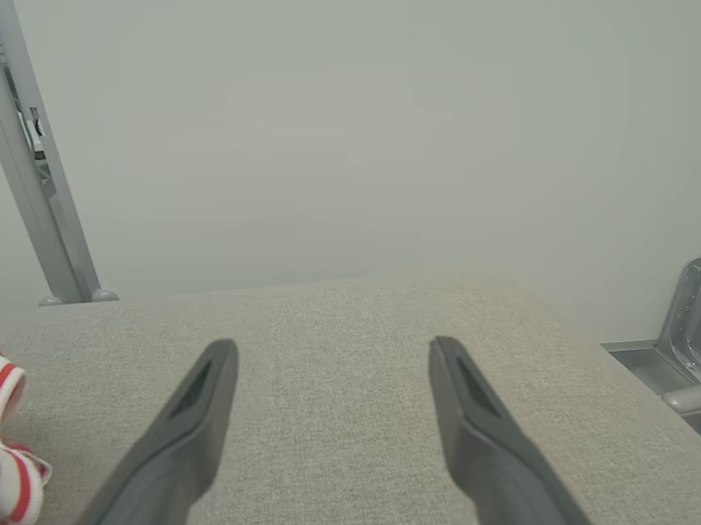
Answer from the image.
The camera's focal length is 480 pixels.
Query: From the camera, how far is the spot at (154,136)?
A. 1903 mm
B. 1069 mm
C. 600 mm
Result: C. 600 mm
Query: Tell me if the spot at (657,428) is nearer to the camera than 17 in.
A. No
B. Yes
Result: B. Yes
